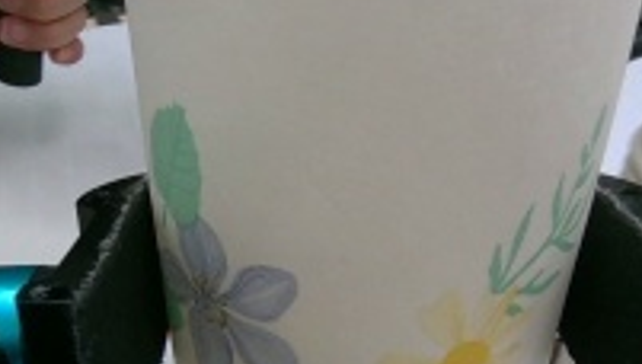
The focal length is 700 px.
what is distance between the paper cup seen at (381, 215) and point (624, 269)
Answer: 3.3 cm
